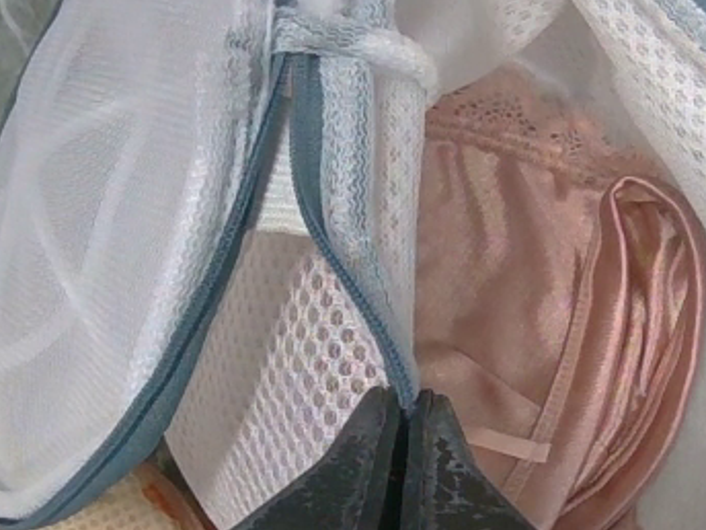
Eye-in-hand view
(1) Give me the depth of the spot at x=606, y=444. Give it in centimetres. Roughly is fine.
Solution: 23 cm
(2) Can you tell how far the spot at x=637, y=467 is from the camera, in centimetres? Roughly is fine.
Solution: 22 cm
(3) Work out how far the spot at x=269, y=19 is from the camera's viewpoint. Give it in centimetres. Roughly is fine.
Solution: 16 cm
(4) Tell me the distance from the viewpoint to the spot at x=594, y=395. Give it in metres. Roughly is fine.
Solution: 0.23 m
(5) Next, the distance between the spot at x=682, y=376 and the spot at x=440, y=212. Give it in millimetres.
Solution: 80 mm
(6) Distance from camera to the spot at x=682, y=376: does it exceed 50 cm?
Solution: Nope
